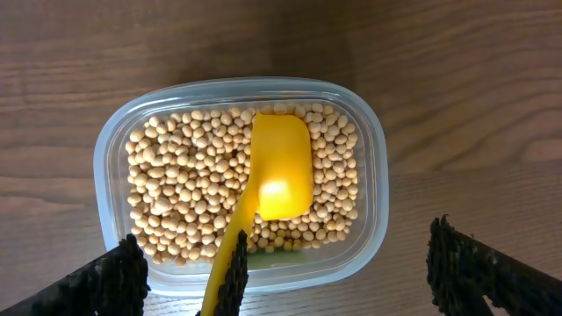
Is the direct distance between the yellow scoop at (277, 191) and the gripper's fingertips over 0.03 m?
Options: No | Yes
Answer: Yes
Measured from the camera's view, what's the offset of the yellow scoop at (277, 191) from the bowl at (290, 270) in left/right, up/down and forward/back?
Options: left 0.007 m, up 0.048 m, back 0.016 m | left 0.007 m, down 0.048 m, back 0.016 m
Answer: left 0.007 m, up 0.048 m, back 0.016 m
